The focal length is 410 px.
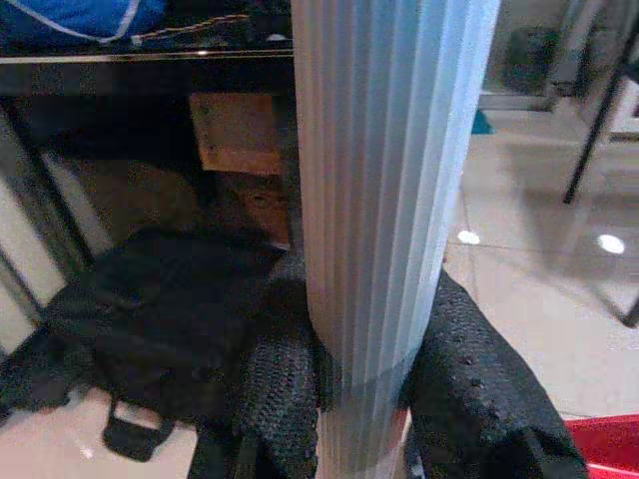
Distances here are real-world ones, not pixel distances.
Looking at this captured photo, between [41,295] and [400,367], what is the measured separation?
1270 millimetres

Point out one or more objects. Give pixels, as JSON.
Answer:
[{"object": "pale ribbed broom pole", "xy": [385, 180]}]

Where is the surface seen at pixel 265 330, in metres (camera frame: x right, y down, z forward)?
(-0.009, 0.016, 0.068)

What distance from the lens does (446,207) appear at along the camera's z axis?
5.7 cm

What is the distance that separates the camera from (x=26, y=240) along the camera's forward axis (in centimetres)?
102.6

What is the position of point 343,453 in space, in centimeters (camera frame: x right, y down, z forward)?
(0.5, 4.8, 9.1)

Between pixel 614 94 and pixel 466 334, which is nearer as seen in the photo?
pixel 466 334

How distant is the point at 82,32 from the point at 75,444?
83.1cm

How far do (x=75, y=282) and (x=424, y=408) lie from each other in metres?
1.04

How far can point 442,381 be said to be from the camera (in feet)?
0.20

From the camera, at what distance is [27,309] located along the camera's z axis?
3.427ft

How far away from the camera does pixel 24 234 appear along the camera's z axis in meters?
1.02

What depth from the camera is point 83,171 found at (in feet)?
3.60

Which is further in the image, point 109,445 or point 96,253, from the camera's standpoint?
point 96,253

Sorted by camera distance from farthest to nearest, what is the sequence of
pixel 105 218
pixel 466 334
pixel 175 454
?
pixel 105 218
pixel 175 454
pixel 466 334

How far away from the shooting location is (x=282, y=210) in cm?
100.3

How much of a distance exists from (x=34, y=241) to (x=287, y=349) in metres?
1.23

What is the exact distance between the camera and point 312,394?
0.06 meters
